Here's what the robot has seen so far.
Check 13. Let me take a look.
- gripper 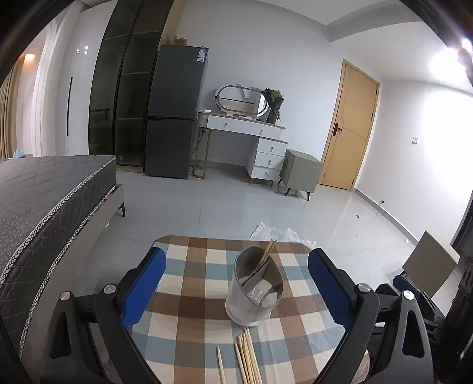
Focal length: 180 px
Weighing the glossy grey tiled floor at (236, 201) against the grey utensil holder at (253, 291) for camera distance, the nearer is the grey utensil holder.
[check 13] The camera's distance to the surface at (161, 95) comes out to 1.4 meters.
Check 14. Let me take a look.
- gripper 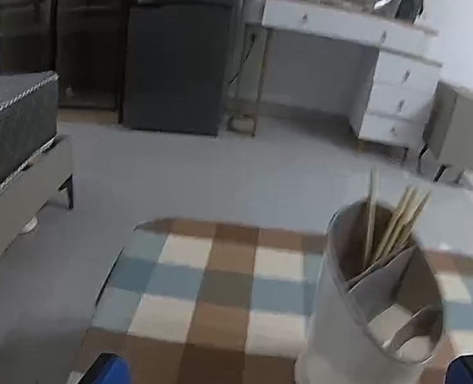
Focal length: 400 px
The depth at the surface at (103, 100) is 2.0 meters.
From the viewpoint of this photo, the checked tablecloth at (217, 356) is 0.4 meters away.
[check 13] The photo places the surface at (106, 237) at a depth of 0.9 meters.
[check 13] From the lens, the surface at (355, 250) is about 1.3 meters away.
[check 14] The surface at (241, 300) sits 0.5 meters from the camera.
